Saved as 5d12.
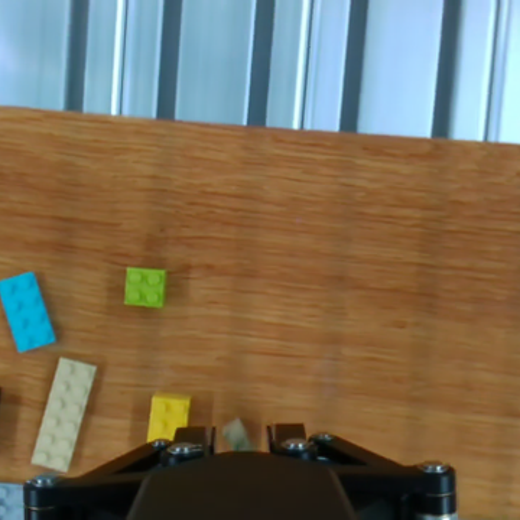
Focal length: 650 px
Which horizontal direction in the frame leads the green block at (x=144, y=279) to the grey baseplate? Left
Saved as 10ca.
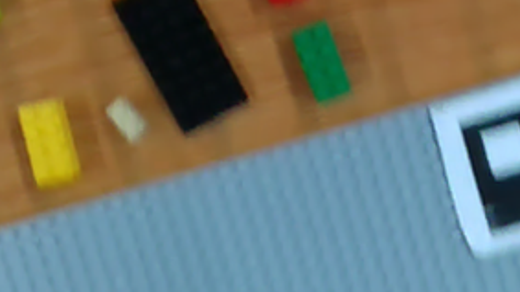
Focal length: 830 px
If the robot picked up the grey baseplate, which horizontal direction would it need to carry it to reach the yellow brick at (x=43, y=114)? Left
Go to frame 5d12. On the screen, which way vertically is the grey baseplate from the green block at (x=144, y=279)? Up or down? Down
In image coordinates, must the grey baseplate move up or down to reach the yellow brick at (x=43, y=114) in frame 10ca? Up
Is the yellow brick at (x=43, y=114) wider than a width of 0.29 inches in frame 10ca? Yes
